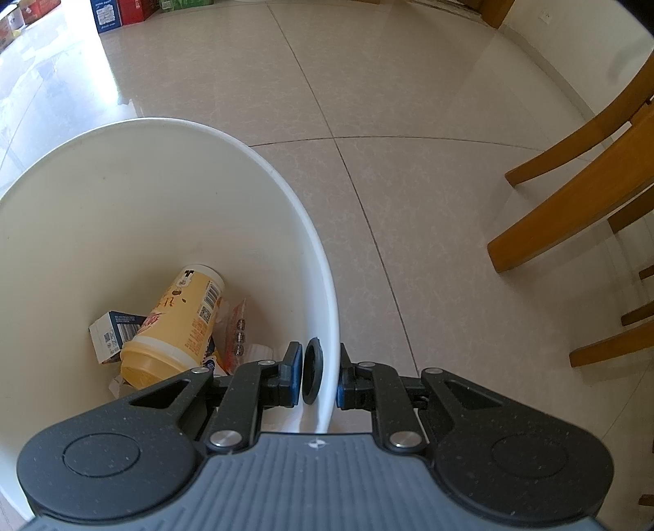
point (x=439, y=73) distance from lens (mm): 650
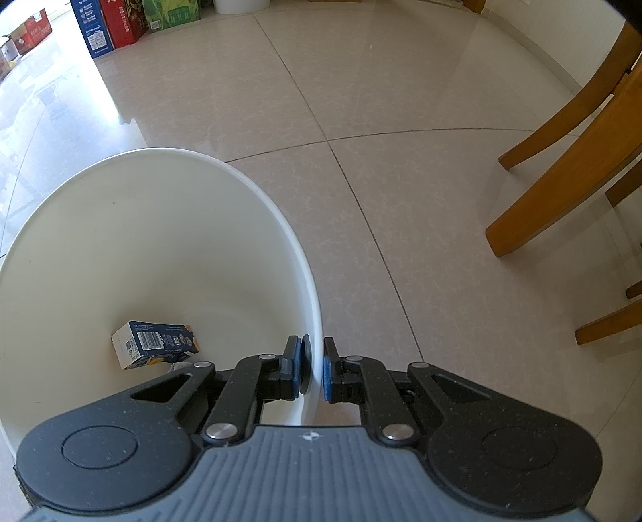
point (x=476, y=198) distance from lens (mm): 491
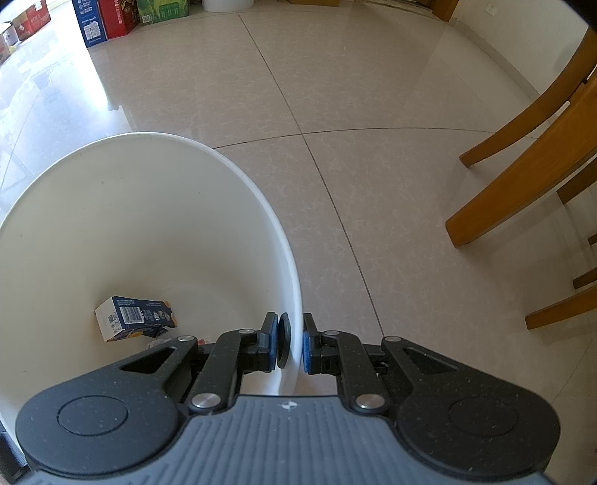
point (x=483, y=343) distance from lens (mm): 403
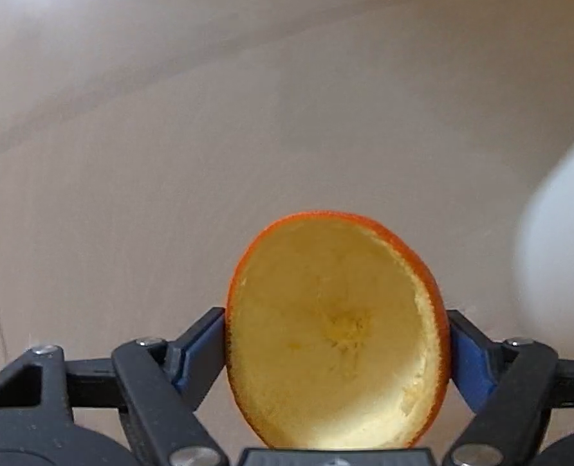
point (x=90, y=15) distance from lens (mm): 458
